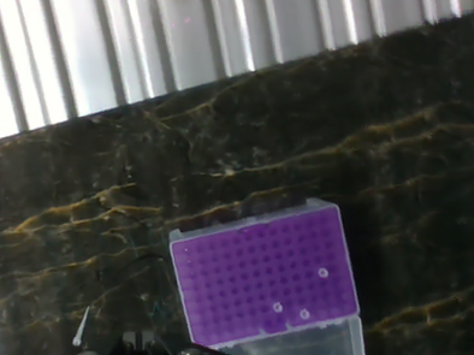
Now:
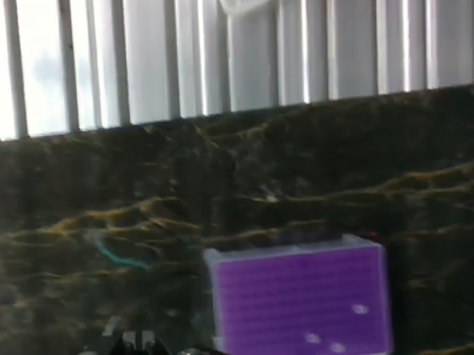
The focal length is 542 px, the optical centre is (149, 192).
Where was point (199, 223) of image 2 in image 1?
[160, 205]
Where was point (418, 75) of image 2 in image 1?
[364, 23]
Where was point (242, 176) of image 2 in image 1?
[196, 153]
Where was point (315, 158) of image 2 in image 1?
[268, 125]
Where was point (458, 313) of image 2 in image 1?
[438, 264]
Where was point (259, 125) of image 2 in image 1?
[207, 101]
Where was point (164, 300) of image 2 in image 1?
[135, 285]
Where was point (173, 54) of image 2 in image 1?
[110, 41]
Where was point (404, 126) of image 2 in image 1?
[356, 81]
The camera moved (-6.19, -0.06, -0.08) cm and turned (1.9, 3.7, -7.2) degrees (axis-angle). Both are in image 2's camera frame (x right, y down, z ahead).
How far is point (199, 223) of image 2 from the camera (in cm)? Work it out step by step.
Same point in image 1: (160, 205)
Lens distortion: small
Without the rotation = (160, 205) rotated by (-1.9, -3.7, 7.2) degrees = (122, 222)
Parallax in x = 122 - 199 = -77 px
Pixels from centre = 122 - 149 = -27 px
Depth = (focal length * move right - pixels from centre * move ahead) / parallax = (542 * (-6.19) - (-27) * (-0.08)) / (-77) = (-3354.98 - 2.16) / (-77) = -3357.14 / (-77) = 43.6 cm
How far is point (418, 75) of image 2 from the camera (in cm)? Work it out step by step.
Same point in image 1: (364, 23)
Lens distortion: small
Without the rotation = (364, 23) rotated by (-1.9, -3.7, 7.2) degrees = (340, 71)
Parallax in x = 340 - 418 = -78 px
Pixels from centre = 340 - 149 = 191 px
Depth = (focal length * move right - pixels from centre * move ahead) / parallax = (542 * (-6.19) - 191 * (-0.08)) / (-78) = (-3354.98 - (-15.28)) / (-78) = -3339.7 / (-78) = 42.8 cm
